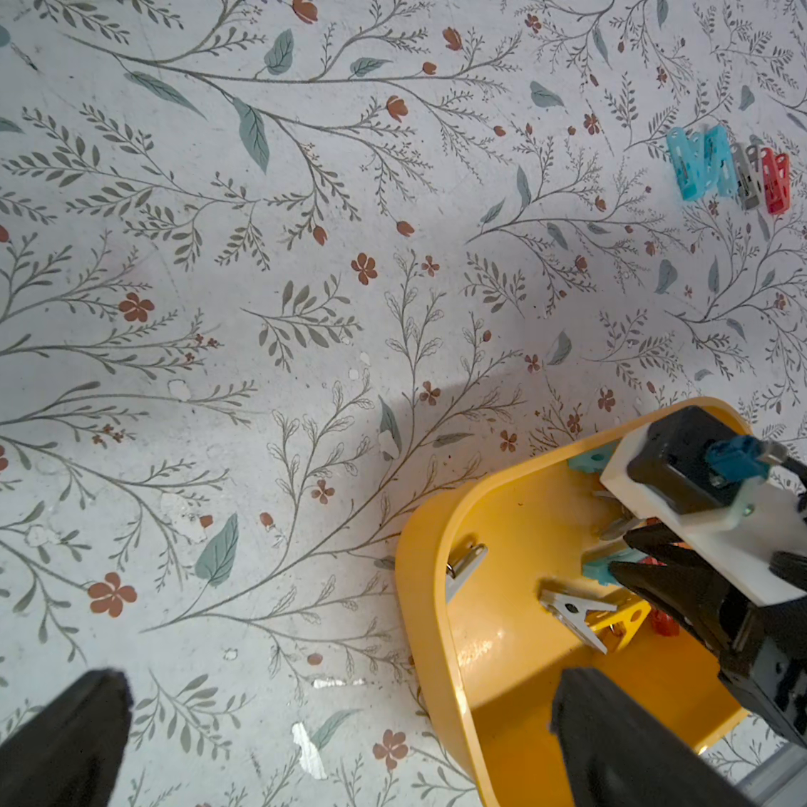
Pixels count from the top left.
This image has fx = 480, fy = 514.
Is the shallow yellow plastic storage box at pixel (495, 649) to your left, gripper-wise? No
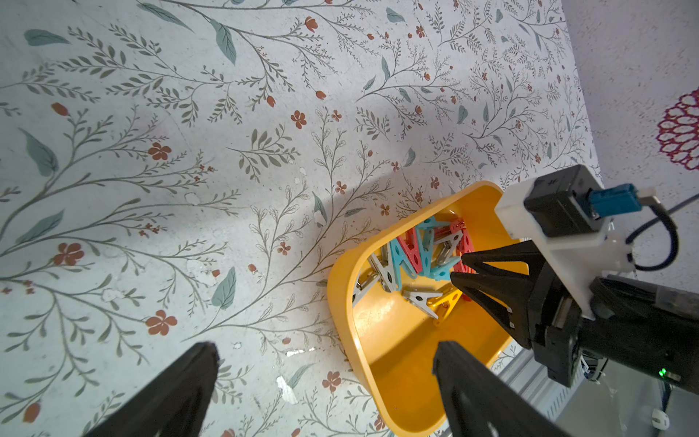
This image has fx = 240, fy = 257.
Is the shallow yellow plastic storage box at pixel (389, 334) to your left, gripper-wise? No
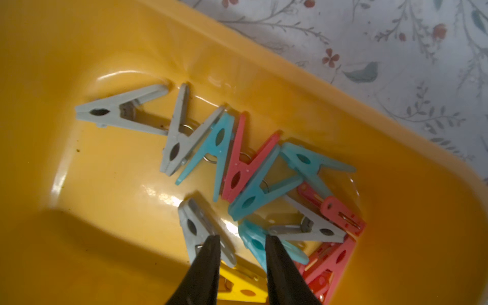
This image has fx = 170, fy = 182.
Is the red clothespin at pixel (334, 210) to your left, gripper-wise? No
